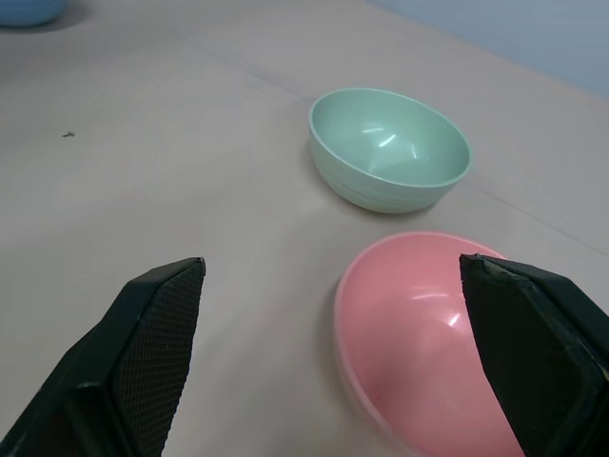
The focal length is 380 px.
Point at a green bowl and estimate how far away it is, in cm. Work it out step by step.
Pixel: (387, 152)
Edge pixels: (311, 150), (469, 150)
Apparent size = 469 - 311 = 158 px
Real size ~ 12.9 cm
Distance = focal length * real size / apparent size = 380 * 12.9 / 158 = 31.0 cm
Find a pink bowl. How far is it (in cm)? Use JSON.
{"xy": [409, 359], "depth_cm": 21.9}
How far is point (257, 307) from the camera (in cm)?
23.3
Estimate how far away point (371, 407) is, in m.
0.165
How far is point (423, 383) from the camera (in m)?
0.211
